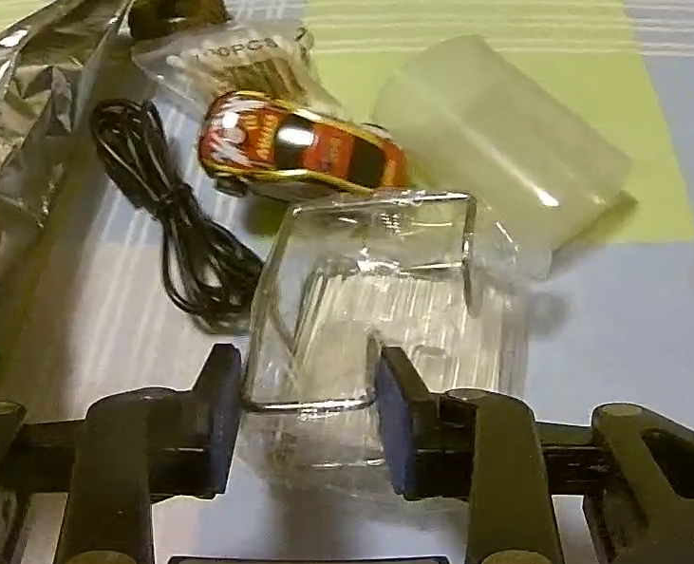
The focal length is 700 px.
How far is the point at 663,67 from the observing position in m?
0.267

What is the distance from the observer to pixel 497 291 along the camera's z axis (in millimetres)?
157

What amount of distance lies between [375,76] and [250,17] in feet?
0.239

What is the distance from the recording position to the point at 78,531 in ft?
0.213

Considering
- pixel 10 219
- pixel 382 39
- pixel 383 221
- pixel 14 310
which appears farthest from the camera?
pixel 382 39

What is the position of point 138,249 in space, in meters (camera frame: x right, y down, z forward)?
(-0.070, -0.010, 0.234)

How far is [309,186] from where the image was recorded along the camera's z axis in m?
0.211

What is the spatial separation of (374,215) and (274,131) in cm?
5.7

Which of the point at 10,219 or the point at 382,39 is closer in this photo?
the point at 10,219

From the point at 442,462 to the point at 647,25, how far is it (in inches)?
10.21

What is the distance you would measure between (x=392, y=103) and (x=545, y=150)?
5.3 cm

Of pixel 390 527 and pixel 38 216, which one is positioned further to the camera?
pixel 38 216

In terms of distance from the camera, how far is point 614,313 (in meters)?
0.208

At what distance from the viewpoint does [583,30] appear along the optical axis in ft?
0.926

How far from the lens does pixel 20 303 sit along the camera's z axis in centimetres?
22.5

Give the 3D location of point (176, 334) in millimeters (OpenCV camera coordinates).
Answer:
(-52, 17, 215)

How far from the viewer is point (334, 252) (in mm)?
162

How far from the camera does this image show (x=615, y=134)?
0.249m

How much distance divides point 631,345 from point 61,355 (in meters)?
0.175

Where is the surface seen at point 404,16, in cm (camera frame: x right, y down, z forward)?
(2.6, -11.5, 29.4)

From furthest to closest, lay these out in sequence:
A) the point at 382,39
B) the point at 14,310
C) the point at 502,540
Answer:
the point at 382,39 > the point at 14,310 > the point at 502,540

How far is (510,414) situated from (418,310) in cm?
6.2

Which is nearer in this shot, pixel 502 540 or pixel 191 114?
pixel 502 540
